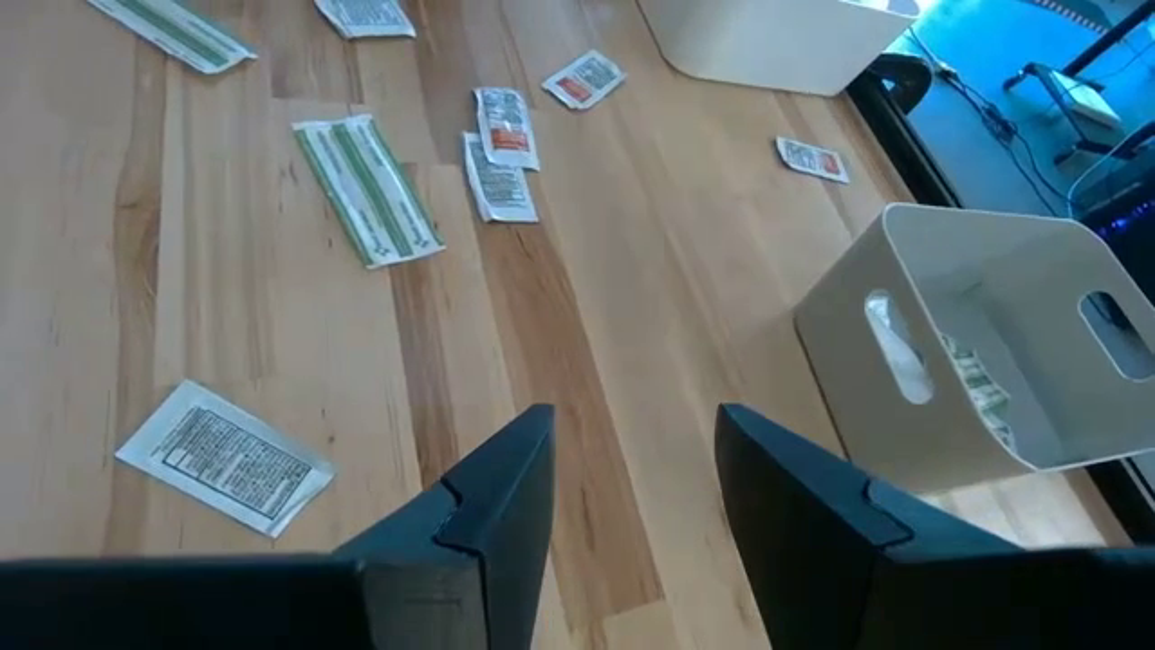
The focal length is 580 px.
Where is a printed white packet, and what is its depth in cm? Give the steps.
Pixel: (226, 457)
Endpoints: (150, 417), (306, 504)
Size in pixels = √((306 - 150)² + (504 - 417)²) = 179 px
Actual size ≈ 6.2 cm
Distance = focal length × actual size / size in pixels = 580 × 6.2 / 179 = 20.1 cm
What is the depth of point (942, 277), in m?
0.378
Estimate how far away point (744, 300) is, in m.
0.339
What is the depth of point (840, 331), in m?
0.307
